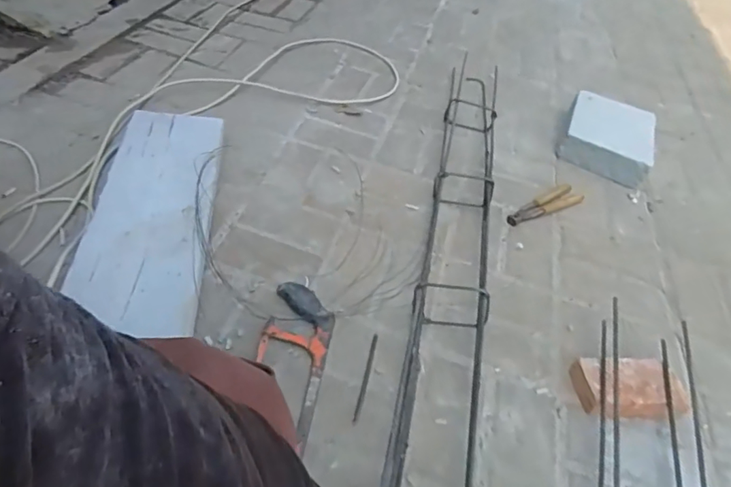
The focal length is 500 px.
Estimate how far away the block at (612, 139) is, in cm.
128.3
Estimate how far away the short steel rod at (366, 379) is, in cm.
79.1
